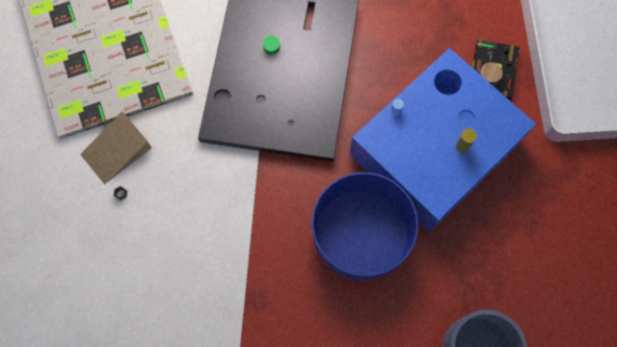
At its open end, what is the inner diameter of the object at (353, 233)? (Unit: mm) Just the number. 101
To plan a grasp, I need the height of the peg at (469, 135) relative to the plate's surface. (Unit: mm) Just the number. 31
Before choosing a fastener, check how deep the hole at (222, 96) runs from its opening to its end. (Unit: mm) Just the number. 6
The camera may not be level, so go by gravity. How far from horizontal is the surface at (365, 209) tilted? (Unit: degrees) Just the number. 0
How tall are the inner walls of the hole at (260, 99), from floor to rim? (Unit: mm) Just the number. 4
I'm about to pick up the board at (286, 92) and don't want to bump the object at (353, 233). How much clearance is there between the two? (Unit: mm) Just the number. 34
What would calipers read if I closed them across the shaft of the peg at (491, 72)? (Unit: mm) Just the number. 24
